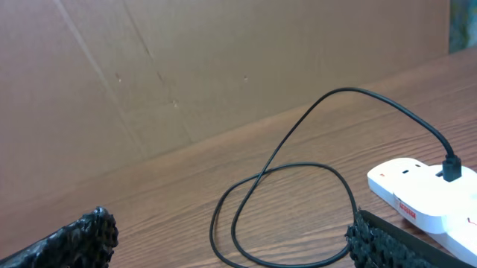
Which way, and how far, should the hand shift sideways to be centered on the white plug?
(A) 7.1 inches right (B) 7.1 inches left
A
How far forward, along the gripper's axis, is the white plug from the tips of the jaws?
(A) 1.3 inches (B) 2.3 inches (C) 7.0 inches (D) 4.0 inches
D
